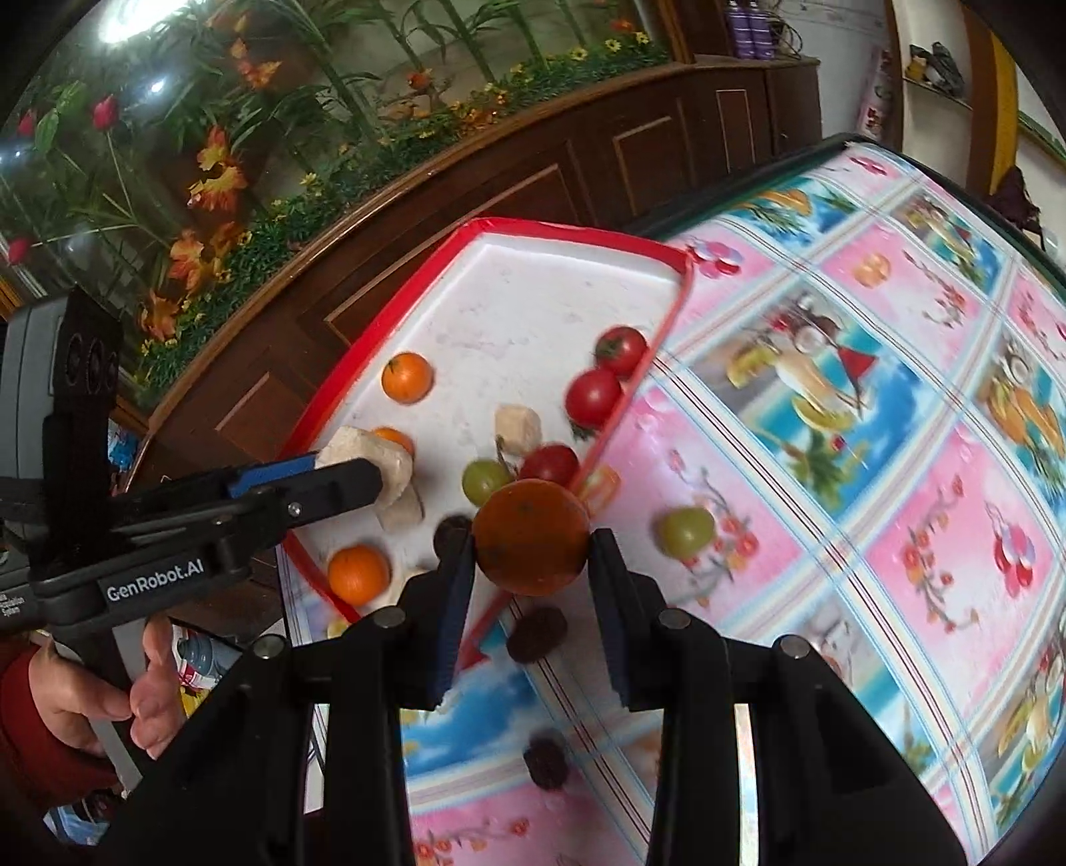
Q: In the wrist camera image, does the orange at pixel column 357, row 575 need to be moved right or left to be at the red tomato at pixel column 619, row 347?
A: right
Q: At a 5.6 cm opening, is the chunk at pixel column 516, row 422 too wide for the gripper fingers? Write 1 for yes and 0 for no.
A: 0
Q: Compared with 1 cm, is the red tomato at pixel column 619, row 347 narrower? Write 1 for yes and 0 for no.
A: 0
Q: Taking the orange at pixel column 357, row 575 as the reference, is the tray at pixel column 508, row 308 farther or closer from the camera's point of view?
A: farther
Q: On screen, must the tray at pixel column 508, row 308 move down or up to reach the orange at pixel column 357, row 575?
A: down
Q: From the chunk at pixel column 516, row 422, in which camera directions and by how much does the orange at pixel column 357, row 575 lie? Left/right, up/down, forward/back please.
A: 8.4 cm left, 8.1 cm down, 1.7 cm back
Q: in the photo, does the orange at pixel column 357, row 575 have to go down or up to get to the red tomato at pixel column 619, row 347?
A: up
